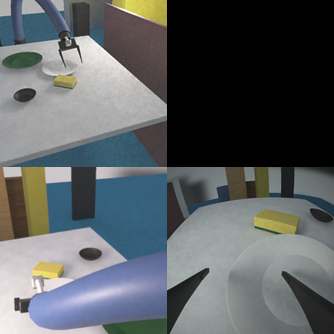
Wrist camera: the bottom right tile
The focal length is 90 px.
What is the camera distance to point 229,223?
26.6cm

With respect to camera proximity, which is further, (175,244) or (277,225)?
(175,244)

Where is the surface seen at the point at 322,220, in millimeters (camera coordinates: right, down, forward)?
(246, -100, 240)

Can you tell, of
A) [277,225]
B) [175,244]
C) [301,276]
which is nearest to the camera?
[301,276]

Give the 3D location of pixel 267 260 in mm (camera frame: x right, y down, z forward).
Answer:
(27, 16, 149)

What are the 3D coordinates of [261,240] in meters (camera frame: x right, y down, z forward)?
(0.020, -0.017, 0.168)

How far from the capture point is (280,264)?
14.5 cm

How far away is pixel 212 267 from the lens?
6.01 inches

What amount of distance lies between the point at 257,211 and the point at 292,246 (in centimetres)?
21.1

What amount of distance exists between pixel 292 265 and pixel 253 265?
6.3cm

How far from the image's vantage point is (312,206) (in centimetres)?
39.4

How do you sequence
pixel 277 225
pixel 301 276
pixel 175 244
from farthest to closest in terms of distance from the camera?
pixel 175 244 > pixel 277 225 > pixel 301 276

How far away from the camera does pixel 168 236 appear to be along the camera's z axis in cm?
37.6

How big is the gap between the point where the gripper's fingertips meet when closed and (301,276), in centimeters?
8.5

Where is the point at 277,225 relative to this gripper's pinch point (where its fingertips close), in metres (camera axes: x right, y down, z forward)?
(0.065, -0.081, 0.081)

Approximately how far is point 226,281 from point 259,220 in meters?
0.152

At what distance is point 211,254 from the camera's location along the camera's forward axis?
0.177 meters

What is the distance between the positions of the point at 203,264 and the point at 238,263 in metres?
0.074

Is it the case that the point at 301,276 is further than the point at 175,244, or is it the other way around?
the point at 175,244

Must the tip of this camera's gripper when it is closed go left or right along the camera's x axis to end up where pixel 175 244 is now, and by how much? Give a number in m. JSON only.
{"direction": "left", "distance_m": 0.220}

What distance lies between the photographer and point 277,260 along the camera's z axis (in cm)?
15.2

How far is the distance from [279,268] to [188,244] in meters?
0.226

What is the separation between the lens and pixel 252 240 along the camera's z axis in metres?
0.200

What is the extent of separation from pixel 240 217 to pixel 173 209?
47.9 cm

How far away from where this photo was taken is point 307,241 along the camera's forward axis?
0.164 meters
